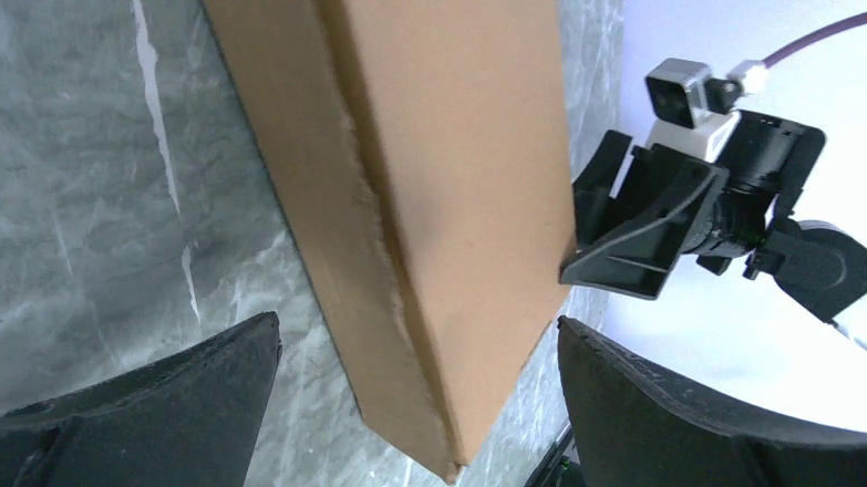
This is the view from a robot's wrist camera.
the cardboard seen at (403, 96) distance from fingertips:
3 inches
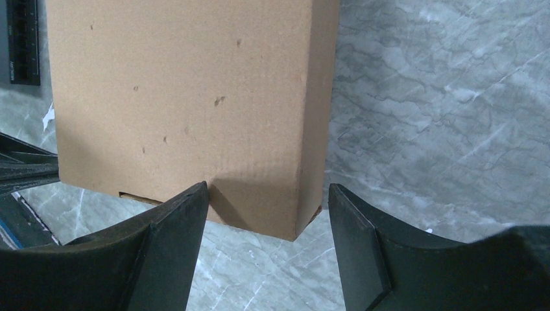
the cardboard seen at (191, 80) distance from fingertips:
3 inches
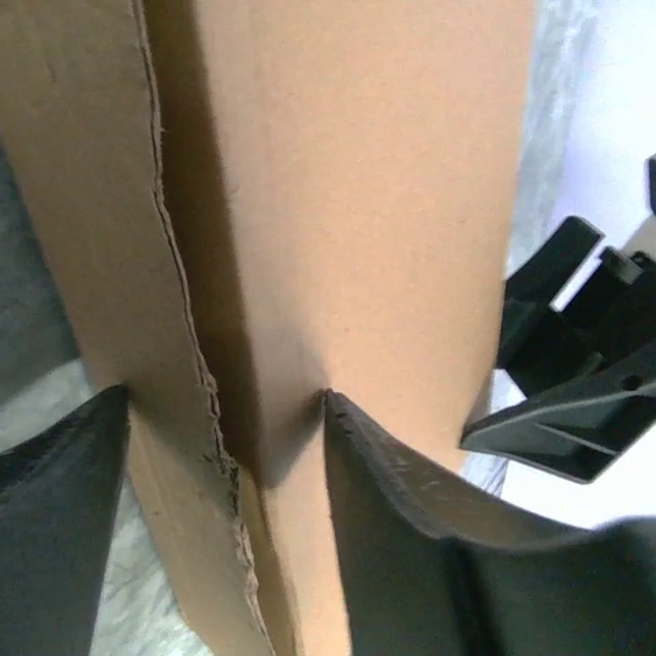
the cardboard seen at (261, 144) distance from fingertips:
3 inches
